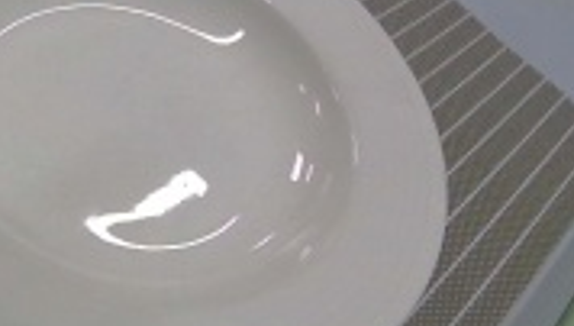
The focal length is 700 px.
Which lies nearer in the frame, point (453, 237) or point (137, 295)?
point (137, 295)

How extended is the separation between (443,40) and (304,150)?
0.14 m

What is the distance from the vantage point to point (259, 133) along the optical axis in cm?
26.3

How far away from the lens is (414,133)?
0.851 feet

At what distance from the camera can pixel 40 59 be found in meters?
0.24

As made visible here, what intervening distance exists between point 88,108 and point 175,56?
0.05m

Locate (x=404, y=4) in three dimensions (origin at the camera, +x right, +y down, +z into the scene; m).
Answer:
(0.059, -0.082, 0.374)

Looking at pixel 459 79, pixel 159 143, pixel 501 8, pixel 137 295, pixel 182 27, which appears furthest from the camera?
pixel 501 8

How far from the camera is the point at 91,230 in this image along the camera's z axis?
210 millimetres

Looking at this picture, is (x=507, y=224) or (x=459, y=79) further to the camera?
(x=459, y=79)

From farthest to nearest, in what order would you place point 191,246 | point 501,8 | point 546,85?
1. point 501,8
2. point 546,85
3. point 191,246

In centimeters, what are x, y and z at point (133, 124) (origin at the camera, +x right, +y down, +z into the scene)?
(-5.4, -1.4, 24.3)

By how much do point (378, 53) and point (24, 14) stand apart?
0.445ft

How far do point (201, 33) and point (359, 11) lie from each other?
0.211 feet

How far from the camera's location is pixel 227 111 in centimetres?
26.4

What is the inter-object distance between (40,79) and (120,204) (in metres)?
0.06

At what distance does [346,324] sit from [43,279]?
0.275ft

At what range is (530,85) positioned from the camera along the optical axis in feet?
1.24

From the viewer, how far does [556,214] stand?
1.064 ft

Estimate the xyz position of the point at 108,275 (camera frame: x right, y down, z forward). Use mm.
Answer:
(-51, 32, 197)

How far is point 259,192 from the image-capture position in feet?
0.81

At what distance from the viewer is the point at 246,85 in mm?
274

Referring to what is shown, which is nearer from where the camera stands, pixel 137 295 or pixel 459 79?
pixel 137 295
